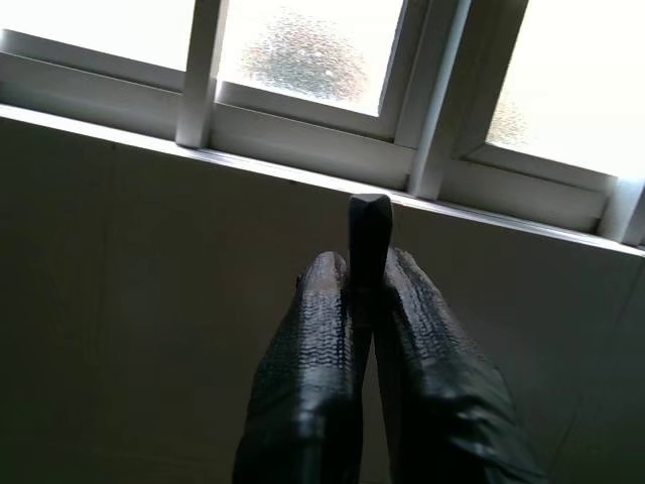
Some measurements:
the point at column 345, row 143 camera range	36.9 cm.
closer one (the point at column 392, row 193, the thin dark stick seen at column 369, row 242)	The thin dark stick seen at column 369, row 242.
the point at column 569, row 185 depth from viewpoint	39.5 cm.
